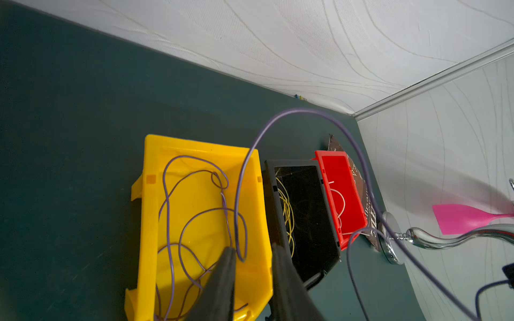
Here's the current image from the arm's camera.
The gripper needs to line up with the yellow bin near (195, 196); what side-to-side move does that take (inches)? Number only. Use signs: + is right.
-2.9
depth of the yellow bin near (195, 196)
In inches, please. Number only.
9.0
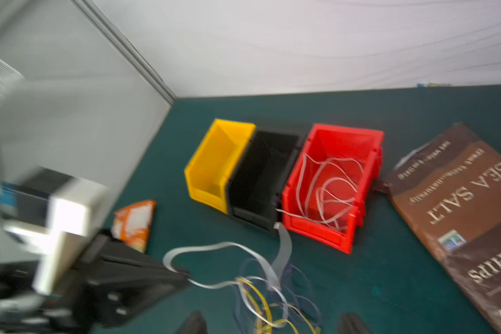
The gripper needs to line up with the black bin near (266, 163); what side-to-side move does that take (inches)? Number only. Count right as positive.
-0.4
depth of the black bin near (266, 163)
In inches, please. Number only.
20.5
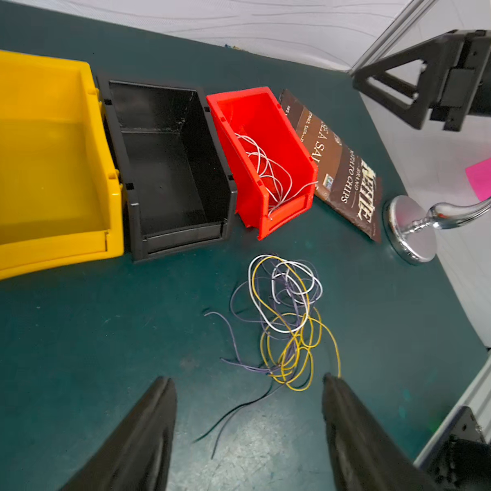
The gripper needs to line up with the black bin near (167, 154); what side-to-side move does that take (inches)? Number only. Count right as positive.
-4.3
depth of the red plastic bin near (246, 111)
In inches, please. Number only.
16.5
